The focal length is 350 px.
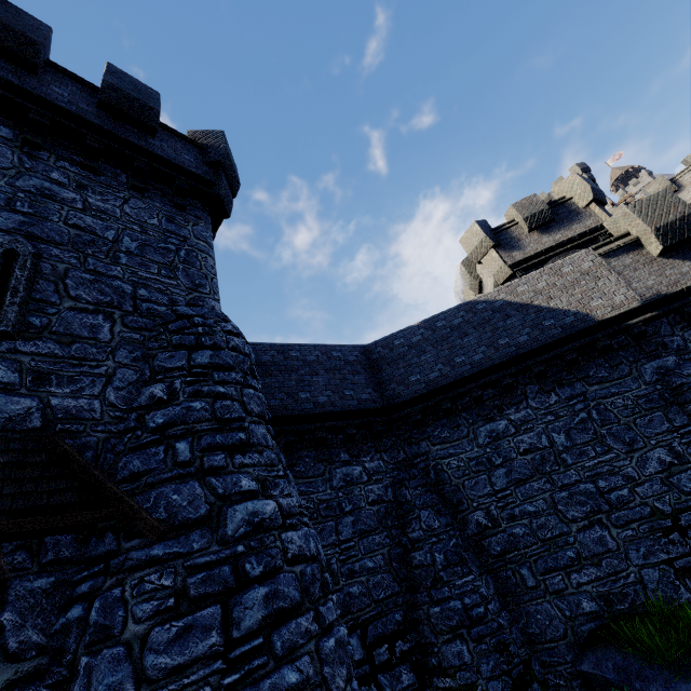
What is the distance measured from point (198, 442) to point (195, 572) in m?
1.81

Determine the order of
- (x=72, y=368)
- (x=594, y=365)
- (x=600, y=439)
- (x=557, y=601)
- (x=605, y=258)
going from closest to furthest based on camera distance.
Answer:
(x=72, y=368), (x=557, y=601), (x=600, y=439), (x=594, y=365), (x=605, y=258)

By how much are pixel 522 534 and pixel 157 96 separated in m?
16.0

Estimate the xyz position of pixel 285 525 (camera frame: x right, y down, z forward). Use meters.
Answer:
(-0.94, 2.81, 5.39)

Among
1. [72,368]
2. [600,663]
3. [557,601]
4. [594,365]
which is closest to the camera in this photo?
[72,368]

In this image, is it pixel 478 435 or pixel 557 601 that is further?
pixel 478 435

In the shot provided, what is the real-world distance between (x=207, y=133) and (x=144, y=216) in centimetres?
505

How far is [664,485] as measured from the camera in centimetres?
874

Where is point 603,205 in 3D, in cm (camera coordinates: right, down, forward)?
(1287, -699, 1727)

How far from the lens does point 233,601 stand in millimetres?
4160

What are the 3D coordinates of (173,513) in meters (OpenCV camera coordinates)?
(-2.28, 2.22, 4.57)

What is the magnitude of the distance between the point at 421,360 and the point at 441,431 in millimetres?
2407

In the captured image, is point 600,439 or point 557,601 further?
point 600,439

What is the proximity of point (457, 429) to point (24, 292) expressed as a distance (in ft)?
35.4

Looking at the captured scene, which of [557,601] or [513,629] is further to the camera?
[557,601]

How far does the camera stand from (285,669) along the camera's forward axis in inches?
158

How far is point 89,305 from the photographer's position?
6191mm

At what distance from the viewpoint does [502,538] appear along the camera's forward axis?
932cm

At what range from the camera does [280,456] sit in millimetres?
6477

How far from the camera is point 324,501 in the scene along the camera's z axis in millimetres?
9164

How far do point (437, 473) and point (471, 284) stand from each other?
1337 cm

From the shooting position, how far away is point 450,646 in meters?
7.52

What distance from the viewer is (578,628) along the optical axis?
812cm
